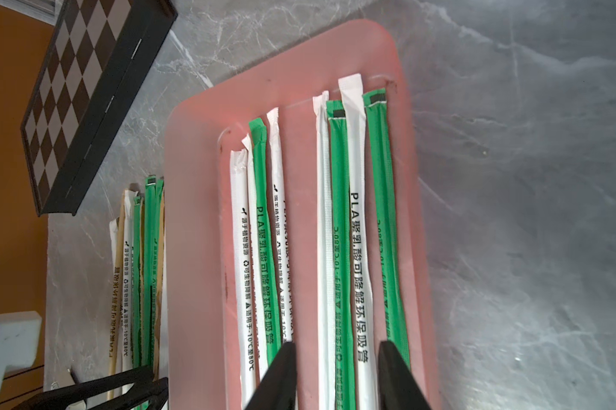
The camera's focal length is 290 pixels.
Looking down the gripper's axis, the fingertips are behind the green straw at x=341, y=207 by 92 millimetres.
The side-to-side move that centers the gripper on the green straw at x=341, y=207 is 1 millimetre right.
